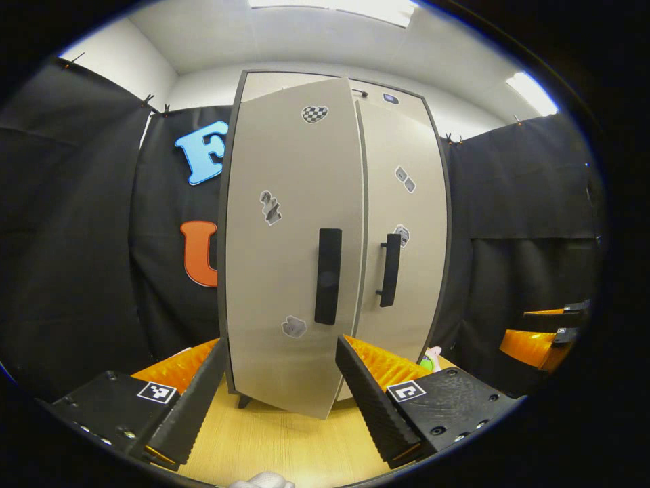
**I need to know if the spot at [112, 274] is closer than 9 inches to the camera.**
No

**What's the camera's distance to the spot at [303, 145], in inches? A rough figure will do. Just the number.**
13

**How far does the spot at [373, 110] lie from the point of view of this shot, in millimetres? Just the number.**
321

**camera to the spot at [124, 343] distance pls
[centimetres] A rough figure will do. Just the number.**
52

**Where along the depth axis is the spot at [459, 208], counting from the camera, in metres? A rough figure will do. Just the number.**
1.08

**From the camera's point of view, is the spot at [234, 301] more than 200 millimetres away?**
Yes

